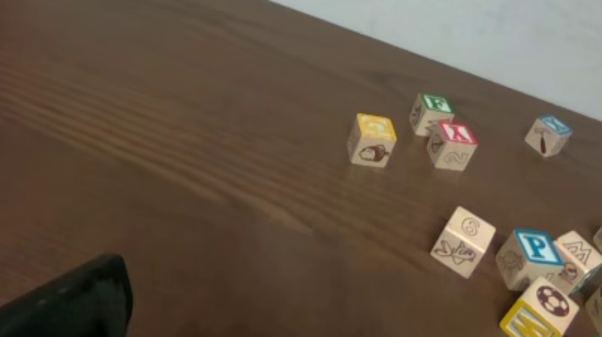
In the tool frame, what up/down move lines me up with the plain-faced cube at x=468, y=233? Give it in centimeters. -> It's 14.2 cm down in the gripper's frame.
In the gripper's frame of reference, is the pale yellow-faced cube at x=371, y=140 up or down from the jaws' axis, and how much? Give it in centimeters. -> It's 11.8 cm down.
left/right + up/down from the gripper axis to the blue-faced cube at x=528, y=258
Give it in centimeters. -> Go 11.0 cm to the right and 15.7 cm down.
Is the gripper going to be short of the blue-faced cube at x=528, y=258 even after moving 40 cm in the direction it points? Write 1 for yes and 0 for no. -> 0
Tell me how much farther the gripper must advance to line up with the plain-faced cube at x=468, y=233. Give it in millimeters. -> Estimated 183 mm.
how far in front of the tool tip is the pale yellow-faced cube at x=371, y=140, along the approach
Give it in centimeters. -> Close to 26.5 cm.
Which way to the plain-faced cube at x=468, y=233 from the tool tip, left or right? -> I'd say right.
